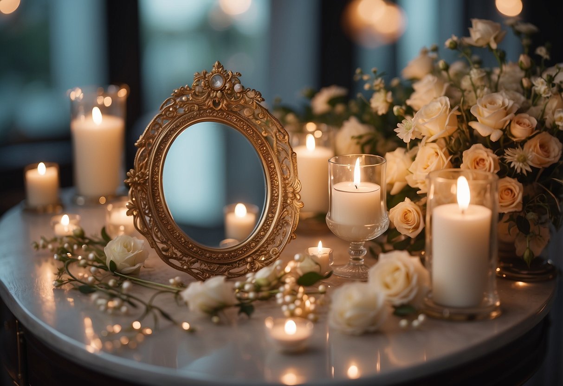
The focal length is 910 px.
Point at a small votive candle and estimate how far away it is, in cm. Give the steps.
Location: (288, 333)
Edge pixels: (266, 328), (309, 337)
Apparent size = sqrt((309 - 266)^2 + (337 - 328)^2) = 44 px
True size ≈ 4.4 cm
Distance = focal length * true size / apparent size = 910 * 4.4 / 44 = 91.0 cm
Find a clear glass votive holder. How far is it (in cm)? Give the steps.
Location: (462, 244)
Edge pixels: (460, 169), (462, 319)
Apparent size = sqrt((462 - 460)^2 + (319 - 169)^2) = 150 px
True size ≈ 15.7 cm
Distance = focal length * true size / apparent size = 910 * 15.7 / 150 = 95.2 cm
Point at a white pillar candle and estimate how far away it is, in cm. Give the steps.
Location: (460, 251)
Edge pixels: (457, 306), (462, 176)
Apparent size = sqrt((462 - 457)^2 + (306 - 176)^2) = 130 px
True size ≈ 13.4 cm
Distance = focal length * true size / apparent size = 910 * 13.4 / 130 = 93.8 cm
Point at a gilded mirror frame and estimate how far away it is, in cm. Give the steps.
Location: (268, 148)
Edge pixels: (216, 62), (219, 273)
Apparent size = sqrt((219 - 216)^2 + (273 - 62)^2) = 211 px
True size ≈ 24.5 cm
Distance = focal length * true size / apparent size = 910 * 24.5 / 211 = 105.7 cm
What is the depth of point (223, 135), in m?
1.09
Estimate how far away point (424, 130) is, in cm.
105.1
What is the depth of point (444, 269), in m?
0.95
